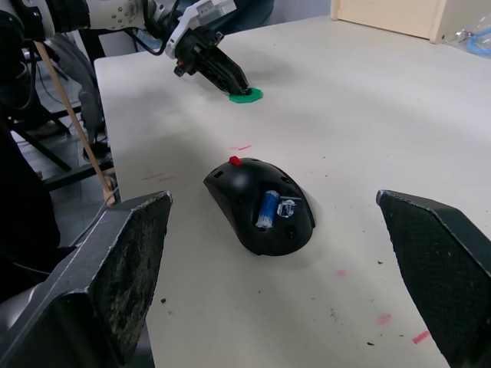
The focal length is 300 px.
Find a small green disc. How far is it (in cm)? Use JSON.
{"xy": [256, 93], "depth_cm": 42.1}
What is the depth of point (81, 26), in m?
0.36
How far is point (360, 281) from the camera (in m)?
0.19
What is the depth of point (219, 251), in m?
0.22
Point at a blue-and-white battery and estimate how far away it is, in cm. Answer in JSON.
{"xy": [271, 197], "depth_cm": 21.8}
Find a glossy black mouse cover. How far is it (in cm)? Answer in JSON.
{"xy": [238, 184], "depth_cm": 23.3}
